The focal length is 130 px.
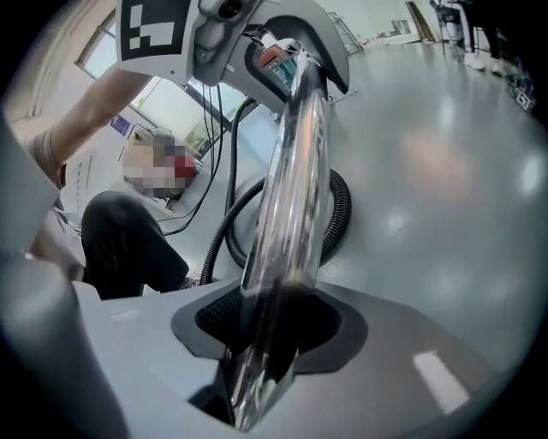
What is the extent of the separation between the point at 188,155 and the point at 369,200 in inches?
115.07

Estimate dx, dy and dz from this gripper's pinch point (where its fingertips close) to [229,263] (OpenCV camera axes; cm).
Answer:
(-13.7, 11.2, 31.3)

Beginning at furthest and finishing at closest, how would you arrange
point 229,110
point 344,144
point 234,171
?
1. point 229,110
2. point 234,171
3. point 344,144

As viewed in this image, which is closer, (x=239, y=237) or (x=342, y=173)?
(x=342, y=173)

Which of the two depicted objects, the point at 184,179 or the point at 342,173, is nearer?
the point at 342,173

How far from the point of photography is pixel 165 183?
215.5cm

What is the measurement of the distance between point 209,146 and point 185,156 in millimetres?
666

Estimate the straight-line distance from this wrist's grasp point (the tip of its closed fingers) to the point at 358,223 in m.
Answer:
0.243

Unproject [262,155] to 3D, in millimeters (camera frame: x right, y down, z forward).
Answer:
(-49, -342, 701)

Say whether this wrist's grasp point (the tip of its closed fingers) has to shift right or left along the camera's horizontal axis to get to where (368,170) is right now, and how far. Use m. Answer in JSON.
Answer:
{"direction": "right", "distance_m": 0.263}

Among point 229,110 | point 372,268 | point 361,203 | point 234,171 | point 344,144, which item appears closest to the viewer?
point 372,268

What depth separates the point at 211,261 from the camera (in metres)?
0.404

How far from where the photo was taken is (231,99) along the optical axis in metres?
2.006

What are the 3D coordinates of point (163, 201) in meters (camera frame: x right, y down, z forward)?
(-2.357, -0.316, 2.353)

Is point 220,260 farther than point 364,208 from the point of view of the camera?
Yes

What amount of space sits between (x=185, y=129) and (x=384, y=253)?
130.63 inches

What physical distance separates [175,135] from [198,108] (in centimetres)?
74.7

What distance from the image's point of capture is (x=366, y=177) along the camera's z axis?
27.9 cm

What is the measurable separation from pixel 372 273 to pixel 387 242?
6.5 centimetres

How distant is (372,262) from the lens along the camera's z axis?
19.6 centimetres

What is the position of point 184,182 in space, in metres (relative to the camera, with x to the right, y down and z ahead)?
(-1.718, -0.663, 2.266)

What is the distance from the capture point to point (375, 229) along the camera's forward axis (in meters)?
0.219

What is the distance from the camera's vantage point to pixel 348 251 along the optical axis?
0.235 m

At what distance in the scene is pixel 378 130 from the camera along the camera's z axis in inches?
12.08

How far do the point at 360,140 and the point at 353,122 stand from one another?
13.7 cm

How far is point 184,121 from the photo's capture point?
1.991m

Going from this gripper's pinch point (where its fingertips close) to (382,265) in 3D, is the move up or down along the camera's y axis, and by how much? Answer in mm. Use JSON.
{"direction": "down", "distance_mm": 37}
